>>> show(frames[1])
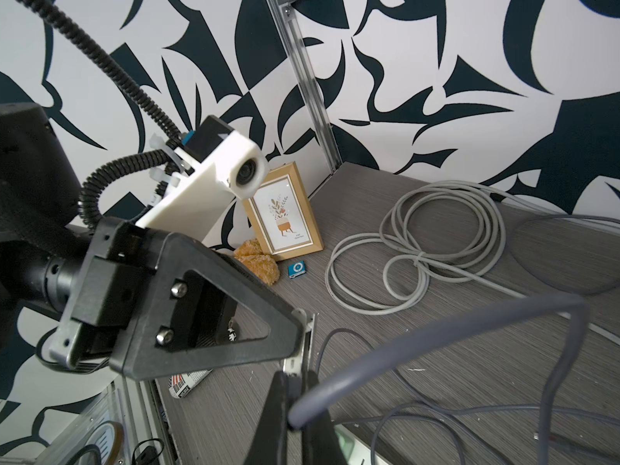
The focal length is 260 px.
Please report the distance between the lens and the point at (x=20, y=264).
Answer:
14.4 centimetres
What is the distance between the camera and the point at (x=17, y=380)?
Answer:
46.2 centimetres
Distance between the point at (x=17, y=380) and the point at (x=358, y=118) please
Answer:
86.8 centimetres
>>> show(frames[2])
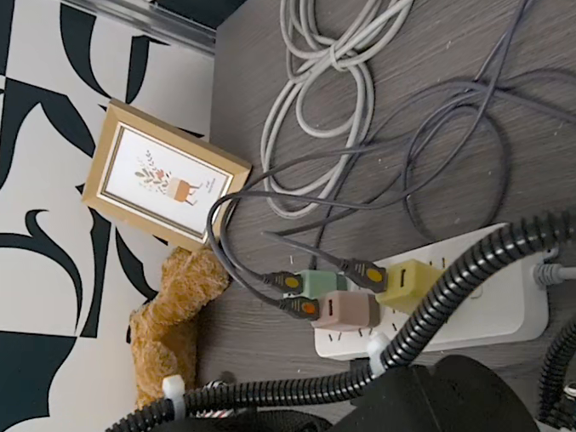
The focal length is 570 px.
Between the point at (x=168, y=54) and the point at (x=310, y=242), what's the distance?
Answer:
45.7 centimetres
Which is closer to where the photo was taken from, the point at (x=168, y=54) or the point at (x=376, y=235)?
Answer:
the point at (x=376, y=235)
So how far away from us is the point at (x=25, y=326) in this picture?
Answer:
76.8 centimetres
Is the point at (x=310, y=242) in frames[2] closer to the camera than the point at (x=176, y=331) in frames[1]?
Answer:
nope
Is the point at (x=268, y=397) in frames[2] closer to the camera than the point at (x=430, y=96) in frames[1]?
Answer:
yep
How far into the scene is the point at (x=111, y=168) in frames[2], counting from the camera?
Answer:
74.6 centimetres
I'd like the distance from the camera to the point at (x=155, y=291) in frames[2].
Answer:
87.8 centimetres
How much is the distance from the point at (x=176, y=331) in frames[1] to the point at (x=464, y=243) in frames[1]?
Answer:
49.6 centimetres
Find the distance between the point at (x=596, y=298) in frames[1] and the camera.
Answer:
36.9 centimetres
